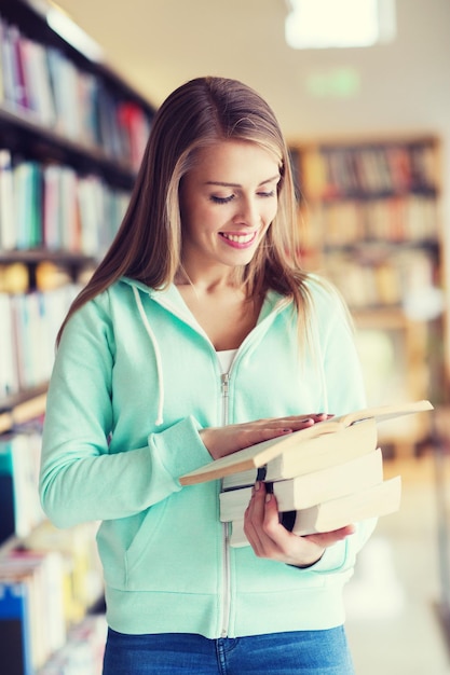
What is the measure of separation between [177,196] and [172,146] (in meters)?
0.07

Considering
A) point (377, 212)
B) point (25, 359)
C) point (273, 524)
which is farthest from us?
point (377, 212)

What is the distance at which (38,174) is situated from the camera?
2734 millimetres

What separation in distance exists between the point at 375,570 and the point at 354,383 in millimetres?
3201

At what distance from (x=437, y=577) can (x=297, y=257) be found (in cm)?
315

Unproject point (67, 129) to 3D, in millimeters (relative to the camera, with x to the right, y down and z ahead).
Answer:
(-543, -716, 3021)

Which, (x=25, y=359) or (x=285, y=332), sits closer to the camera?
(x=285, y=332)

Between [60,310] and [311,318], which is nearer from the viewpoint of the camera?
[311,318]

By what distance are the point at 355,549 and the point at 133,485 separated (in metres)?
0.32

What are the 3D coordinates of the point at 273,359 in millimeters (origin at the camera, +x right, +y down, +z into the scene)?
(68, 31, 1229)

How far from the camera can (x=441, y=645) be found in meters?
3.37

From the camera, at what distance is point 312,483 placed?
1.04 meters

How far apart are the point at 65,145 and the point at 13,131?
0.98 ft

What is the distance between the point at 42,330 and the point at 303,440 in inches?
70.1

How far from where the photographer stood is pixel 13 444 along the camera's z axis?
2348 mm

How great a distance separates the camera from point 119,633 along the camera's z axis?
3.93ft

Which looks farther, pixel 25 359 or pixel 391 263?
pixel 391 263

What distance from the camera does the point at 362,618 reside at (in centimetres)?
365

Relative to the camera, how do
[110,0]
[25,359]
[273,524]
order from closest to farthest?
[273,524] < [25,359] < [110,0]

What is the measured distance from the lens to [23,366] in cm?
252

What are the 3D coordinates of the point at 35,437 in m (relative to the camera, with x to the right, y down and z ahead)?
(-0.54, 0.28, 2.50)

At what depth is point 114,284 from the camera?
4.12ft

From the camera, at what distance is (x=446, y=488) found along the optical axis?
18.2 ft
